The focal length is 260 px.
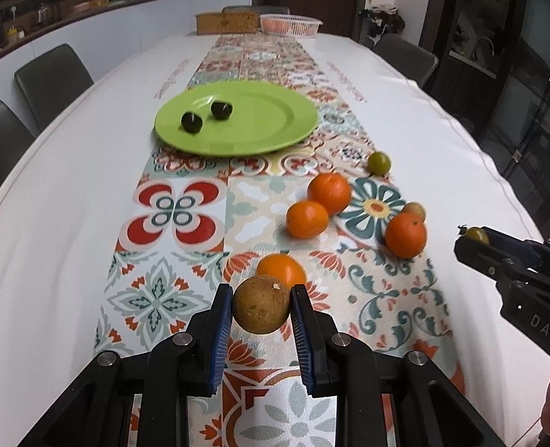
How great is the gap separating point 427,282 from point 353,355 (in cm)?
17.4

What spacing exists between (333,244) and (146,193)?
18.9 centimetres

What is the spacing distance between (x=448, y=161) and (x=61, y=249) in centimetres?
52.2

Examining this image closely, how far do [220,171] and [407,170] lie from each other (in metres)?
0.232

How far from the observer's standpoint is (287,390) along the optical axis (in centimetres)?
14.1

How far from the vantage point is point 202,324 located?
8.6cm

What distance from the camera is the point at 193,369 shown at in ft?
0.206

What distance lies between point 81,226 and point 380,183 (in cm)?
32.6

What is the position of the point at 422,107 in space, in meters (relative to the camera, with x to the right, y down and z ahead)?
(0.333, -0.258, 0.465)

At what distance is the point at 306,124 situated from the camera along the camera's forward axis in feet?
0.996

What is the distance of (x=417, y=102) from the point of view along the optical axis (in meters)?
0.479

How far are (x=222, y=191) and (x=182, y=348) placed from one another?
192 millimetres

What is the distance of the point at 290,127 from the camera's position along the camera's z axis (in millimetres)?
308

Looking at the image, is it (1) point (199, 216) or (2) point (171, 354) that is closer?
(2) point (171, 354)

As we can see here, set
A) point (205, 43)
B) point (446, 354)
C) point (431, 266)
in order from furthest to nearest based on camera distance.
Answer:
point (205, 43)
point (431, 266)
point (446, 354)

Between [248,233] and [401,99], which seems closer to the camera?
[248,233]

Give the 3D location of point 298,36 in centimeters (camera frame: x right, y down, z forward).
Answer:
(10.4, -74.0, 81.8)

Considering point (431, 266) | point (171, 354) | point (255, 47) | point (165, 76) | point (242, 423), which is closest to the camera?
point (171, 354)

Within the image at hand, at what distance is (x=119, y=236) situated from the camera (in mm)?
203

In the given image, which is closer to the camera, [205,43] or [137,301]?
[137,301]

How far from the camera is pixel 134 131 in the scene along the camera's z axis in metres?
0.314

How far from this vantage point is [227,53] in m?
0.589

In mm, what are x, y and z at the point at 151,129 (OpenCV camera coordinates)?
(-173, -135, 317)
